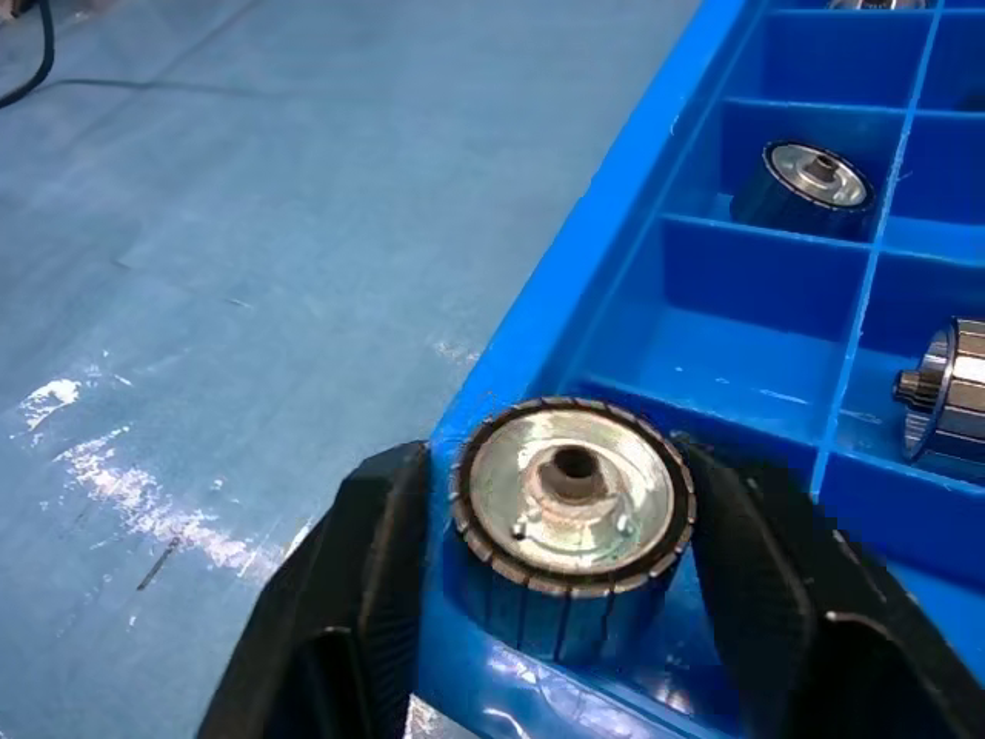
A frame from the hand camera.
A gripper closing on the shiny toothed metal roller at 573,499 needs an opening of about thirty-five millimetres.
